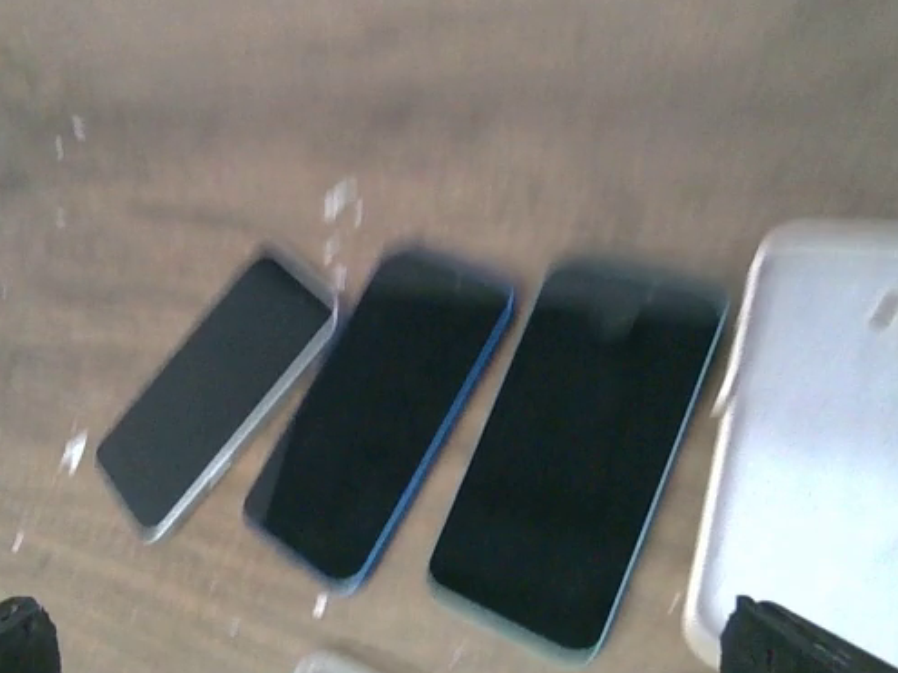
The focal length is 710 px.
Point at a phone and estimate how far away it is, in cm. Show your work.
Location: (343, 470)
Endpoints: (296, 556), (463, 263)
Apparent size = √((463 - 296)² + (556 - 263)²) = 337 px
True size ≈ 14.6 cm
Depth = focal length · true size / apparent size = 710 · 14.6 / 337 = 30.8 cm
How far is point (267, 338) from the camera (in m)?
0.34
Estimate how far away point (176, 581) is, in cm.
33.2
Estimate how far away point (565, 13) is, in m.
0.34
